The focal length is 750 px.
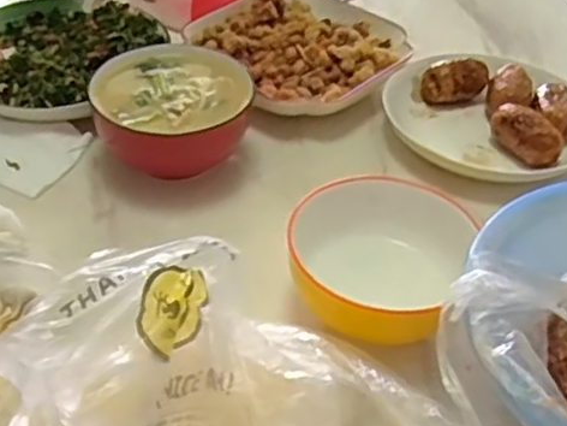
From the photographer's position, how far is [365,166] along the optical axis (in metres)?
0.637

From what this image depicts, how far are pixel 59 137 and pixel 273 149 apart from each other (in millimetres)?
181

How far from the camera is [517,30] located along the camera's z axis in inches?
32.56

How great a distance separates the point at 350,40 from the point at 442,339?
0.373m

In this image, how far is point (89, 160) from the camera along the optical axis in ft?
1.992

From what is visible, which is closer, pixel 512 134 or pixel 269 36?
pixel 512 134

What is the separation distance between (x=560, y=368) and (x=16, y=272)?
1.116 feet

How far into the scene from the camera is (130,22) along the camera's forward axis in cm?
72.4

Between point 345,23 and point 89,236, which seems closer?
point 89,236

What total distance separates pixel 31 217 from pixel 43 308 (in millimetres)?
236

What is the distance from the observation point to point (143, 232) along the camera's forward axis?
556 millimetres

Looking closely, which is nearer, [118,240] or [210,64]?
[118,240]

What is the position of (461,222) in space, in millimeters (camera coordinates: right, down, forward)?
(117, 6, 501)

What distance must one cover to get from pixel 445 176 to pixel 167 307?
1.093ft

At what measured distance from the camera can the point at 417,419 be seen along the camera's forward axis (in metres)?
0.384

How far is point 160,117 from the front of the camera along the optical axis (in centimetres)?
55.8

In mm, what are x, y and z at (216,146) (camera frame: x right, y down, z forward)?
(-52, -51, 579)

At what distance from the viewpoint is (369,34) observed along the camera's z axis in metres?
0.723

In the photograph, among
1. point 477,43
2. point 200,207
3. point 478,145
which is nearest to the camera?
point 200,207

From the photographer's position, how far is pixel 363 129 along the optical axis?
67.4 cm

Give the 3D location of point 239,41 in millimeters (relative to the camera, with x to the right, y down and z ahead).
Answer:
(-40, -155, 689)

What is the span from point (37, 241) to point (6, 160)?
99mm

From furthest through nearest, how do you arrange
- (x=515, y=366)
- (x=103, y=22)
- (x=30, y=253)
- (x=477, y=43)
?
(x=477, y=43) > (x=103, y=22) > (x=30, y=253) > (x=515, y=366)
